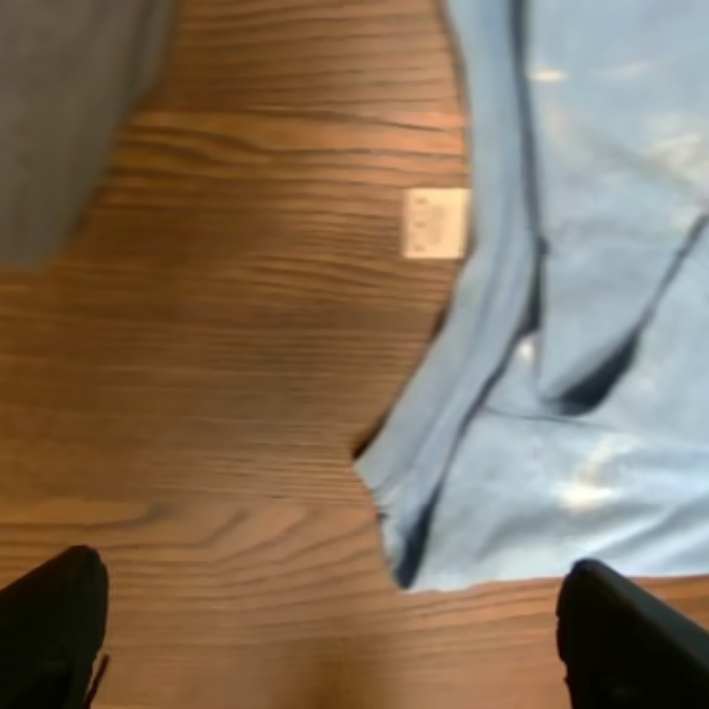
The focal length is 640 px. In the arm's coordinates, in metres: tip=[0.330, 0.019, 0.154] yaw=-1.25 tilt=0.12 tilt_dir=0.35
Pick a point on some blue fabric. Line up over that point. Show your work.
Blue fabric: at (678, 412)
Spot straight below the gripper: (337, 305)
Gap right in the image ~ 0.137 m
Gap up in the image ~ -0.040 m
Image right, in the arm's axes = (cos(yaw), sin(yaw)) = (cos(-1.25), sin(-1.25)) = (0.315, -0.949)
Image up, in the arm's axes = (-sin(yaw), cos(yaw)) = (0.949, 0.315)
Move = gap right * image right + gap up * image up = 0.137 * (0.315, -0.949) + (-0.040) * (0.949, 0.315) = (0.005, -0.143) m
Target = tip + move = (0.330, 0.019) + (0.005, -0.143) = (0.335, -0.124) m
Distance to move = sqrt(0.005**2 + (-0.143)**2) = 0.143 m
Lined up already (within 0.02 m)? 0.143 >= 0.02, so no
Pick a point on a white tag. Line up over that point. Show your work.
White tag: at (438, 207)
Spot straight below the gripper: (337, 305)
Gap right in the image ~ 0.037 m
Gap up in the image ~ 0.038 m
Image right, in the arm's axes = (cos(yaw), sin(yaw)) = (cos(-1.25), sin(-1.25)) = (0.315, -0.949)
Image up, in the arm's axes = (-sin(yaw), cos(yaw)) = (0.949, 0.315)
Move = gap right * image right + gap up * image up = 0.037 * (0.315, -0.949) + 0.038 * (0.949, 0.315) = (0.048, -0.023) m
Target = tip + move = (0.330, 0.019) + (0.048, -0.023) = (0.378, -0.004) m
Distance to move = sqrt(0.048**2 + (-0.023)**2) = 0.053 m
Lined up already (within 0.02 m)? 0.053 >= 0.02, so no
